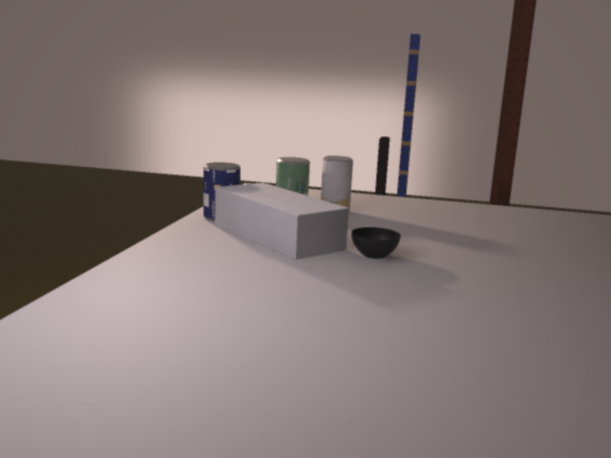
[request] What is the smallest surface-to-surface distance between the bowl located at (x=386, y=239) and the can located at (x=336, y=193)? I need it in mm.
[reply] 245
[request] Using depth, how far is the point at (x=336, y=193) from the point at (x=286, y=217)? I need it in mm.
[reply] 321
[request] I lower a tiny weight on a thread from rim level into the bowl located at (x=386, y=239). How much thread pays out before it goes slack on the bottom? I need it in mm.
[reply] 37
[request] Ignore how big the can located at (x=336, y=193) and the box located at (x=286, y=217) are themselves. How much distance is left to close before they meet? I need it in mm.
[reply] 144
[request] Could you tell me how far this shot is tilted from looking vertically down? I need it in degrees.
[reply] 75
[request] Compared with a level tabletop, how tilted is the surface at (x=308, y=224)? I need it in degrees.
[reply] 90
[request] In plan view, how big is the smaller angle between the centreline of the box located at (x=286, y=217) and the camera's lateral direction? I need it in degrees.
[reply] 51
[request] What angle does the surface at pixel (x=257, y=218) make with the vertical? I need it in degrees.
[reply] 0
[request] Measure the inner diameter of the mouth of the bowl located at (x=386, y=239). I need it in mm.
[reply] 81
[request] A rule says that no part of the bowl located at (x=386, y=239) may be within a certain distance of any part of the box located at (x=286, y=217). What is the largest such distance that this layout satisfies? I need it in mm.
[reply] 12
